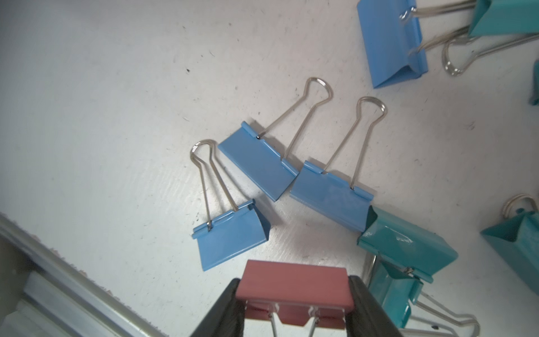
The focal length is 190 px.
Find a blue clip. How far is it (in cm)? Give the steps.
Position in the image: (266, 166)
Edge pixels: (245, 174), (330, 87)
Size in the image = √((330 - 245)² + (174 - 87)²) = 122 px
Actual size ≈ 7.6 cm
Distance = focal length × actual size / size in the image = 190 × 7.6 / 122 = 11.8 cm
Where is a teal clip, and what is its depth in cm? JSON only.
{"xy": [500, 16], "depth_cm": 9.7}
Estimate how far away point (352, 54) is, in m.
0.12
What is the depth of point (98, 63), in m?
0.14
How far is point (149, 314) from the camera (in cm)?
14.9
